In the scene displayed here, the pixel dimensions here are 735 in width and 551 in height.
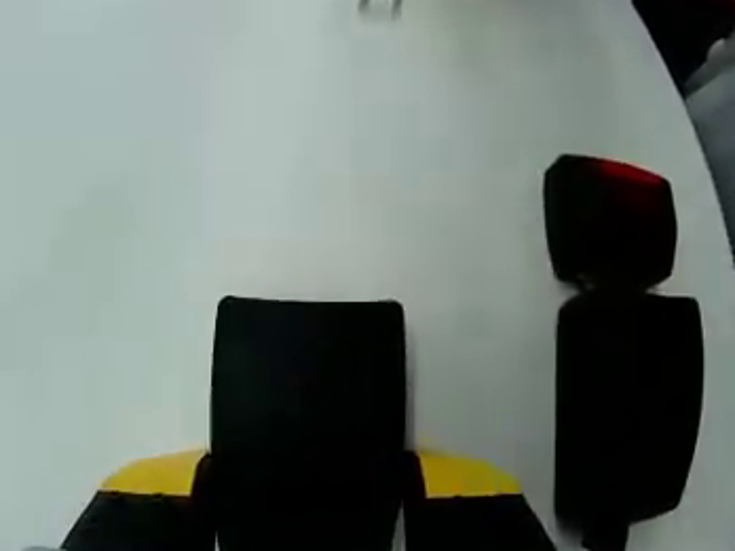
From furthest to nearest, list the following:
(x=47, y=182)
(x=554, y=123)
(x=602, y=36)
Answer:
(x=602, y=36) → (x=554, y=123) → (x=47, y=182)

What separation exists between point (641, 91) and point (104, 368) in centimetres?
29.1

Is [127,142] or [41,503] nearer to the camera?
[41,503]

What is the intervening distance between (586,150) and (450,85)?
0.07 meters

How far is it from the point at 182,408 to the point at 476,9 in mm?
239

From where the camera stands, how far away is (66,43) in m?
0.18

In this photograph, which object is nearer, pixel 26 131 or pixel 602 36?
pixel 26 131

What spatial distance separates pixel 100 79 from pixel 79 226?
0.08 metres

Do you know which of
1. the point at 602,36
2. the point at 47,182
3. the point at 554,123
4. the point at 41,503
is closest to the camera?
the point at 41,503

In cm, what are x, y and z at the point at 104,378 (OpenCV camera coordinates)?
(-8.6, 3.6, 12.8)

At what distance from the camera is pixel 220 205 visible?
15.4cm

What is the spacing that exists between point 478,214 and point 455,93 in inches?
2.39

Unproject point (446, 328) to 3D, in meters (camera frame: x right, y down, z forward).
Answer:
(0.027, 0.018, 0.147)

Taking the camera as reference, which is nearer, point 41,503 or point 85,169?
point 41,503

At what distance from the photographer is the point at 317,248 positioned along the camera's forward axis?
0.15 meters

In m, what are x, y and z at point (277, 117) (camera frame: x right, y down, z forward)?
(-0.035, -0.064, 0.170)

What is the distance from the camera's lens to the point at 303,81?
17.9 centimetres

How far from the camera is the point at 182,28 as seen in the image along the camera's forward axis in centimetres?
18.6

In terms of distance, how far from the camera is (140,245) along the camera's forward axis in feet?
0.47

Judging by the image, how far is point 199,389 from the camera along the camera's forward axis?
0.13 m

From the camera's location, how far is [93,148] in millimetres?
157

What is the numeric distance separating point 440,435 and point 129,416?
0.325ft

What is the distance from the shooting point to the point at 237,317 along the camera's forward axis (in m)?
0.11
